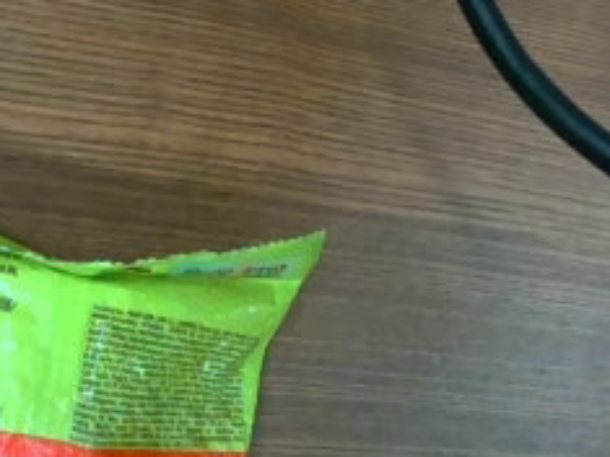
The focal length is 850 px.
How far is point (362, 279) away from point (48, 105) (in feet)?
0.39

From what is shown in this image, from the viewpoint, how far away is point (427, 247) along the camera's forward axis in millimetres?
299

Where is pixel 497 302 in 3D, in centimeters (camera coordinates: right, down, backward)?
(6.7, 2.7, -31.0)

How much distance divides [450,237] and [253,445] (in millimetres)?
99

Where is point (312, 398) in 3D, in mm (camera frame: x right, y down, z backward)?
(2, 57, -283)

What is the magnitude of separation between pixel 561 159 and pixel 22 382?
207 millimetres

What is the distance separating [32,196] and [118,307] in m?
0.05

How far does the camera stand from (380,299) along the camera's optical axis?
0.29 metres

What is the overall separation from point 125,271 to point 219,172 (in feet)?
0.17

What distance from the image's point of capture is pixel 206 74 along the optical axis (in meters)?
0.27

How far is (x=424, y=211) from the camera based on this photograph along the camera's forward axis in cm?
29.9

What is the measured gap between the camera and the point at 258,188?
27.5cm

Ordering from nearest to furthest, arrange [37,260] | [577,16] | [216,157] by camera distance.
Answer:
[37,260], [216,157], [577,16]

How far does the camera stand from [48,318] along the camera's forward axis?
0.22 metres

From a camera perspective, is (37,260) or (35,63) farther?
(35,63)

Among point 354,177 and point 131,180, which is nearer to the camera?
point 131,180

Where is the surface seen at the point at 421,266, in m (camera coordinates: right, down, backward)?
(0.039, 0.013, -0.299)

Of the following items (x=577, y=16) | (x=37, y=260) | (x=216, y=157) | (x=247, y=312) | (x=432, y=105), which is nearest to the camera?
(x=37, y=260)

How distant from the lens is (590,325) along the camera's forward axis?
326 millimetres

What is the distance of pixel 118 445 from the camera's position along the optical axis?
22.8 centimetres

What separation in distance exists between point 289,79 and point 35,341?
0.12 m

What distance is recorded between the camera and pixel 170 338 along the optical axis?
0.771ft

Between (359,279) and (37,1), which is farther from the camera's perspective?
(359,279)
